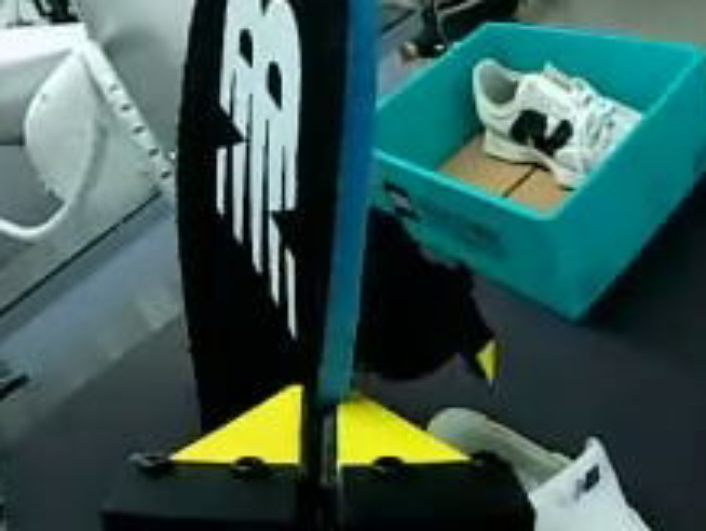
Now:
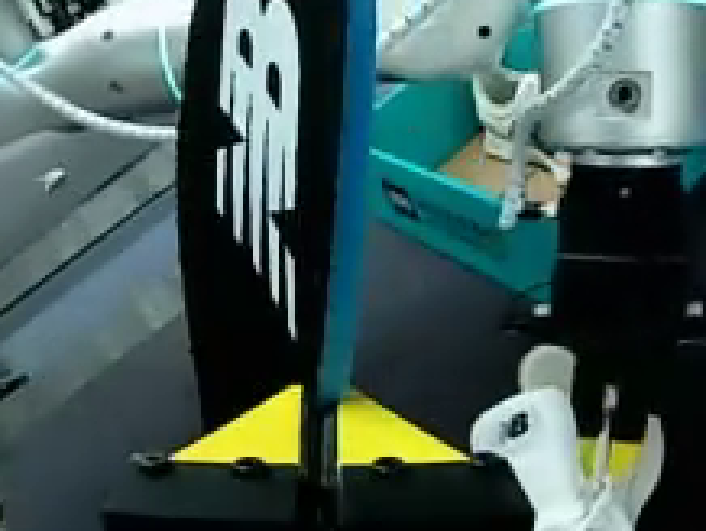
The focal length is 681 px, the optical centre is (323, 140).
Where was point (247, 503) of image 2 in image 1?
on the gripper
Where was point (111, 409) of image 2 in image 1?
[111, 409]
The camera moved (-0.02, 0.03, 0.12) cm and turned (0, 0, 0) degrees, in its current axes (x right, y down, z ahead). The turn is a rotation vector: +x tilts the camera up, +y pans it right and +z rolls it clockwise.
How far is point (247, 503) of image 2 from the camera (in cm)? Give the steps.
Same point in image 1: it moves with the camera, so can't triangulate
Depth by eye ≈ 7.5 cm
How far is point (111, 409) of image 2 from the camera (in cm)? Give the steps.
Same point in image 1: (111, 409)
Lens distortion: too large to triangulate
Depth by eye ≈ 83.3 cm
